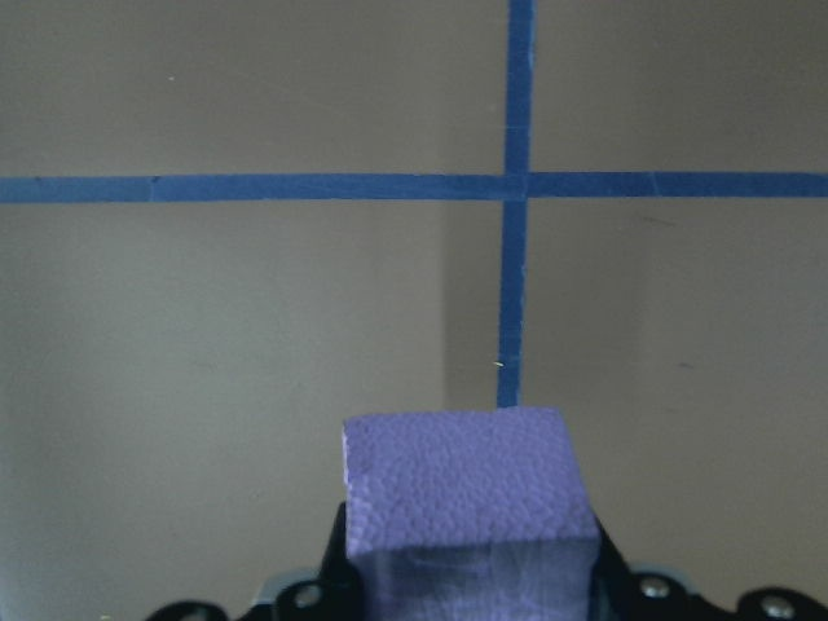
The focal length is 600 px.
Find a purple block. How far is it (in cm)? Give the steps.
Position in the image: (472, 524)
Edge pixels: (349, 519), (592, 513)
Span in the image = sqrt((592 - 349)^2 + (519 - 513)^2) = 243 px
Physical span ≈ 5.7 cm
Distance = focal length * physical span / span in the image = 600 * 5.7 / 243 = 14.1 cm
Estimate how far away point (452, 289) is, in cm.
24.5
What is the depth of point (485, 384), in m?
0.26
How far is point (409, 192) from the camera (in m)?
0.23
